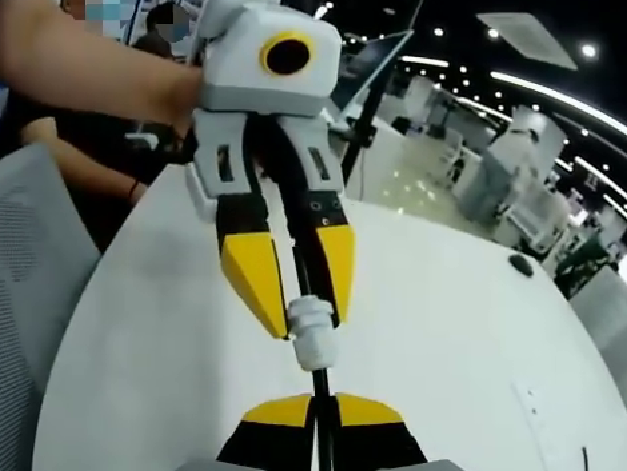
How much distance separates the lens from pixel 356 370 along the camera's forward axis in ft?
0.89

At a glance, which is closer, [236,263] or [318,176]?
[236,263]

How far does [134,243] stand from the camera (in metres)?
0.31

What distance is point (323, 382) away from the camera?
4.13 inches

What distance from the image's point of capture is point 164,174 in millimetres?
475

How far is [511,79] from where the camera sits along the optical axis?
12.745ft

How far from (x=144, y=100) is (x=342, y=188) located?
196mm

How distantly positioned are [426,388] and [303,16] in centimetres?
35.8

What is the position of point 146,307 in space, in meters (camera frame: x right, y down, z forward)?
(-0.172, 0.071, 0.247)

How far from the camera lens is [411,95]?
499.7cm

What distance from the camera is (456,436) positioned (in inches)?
8.79

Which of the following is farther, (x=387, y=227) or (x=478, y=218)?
(x=478, y=218)

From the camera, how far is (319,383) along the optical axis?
10.5cm

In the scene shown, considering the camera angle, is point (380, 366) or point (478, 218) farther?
point (478, 218)

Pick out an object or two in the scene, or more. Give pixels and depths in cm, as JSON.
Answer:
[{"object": "gland", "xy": [311, 328], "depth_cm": 11.1}]

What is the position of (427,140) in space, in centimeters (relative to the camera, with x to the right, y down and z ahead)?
(220.2, -187.1, 497.6)

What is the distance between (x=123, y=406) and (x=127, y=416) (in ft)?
0.03

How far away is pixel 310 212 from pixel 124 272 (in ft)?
0.83
